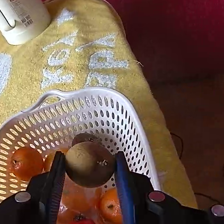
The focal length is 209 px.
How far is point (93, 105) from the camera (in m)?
0.230
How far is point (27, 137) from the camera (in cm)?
24.5
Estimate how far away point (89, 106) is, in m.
0.231
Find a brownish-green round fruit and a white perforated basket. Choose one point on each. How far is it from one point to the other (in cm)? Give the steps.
Brownish-green round fruit: at (90, 165), depth: about 11.0 cm
White perforated basket: at (55, 121), depth: about 24.2 cm
Offset in the image plane: about 4.1 cm
Depth offset = 24.2 - 11.0 = 13.2 cm
Straight-line distance = sqrt(offset in the image plane^2 + depth offset^2) = sqrt(4.1^2 + 13.2^2) = 13.8 cm
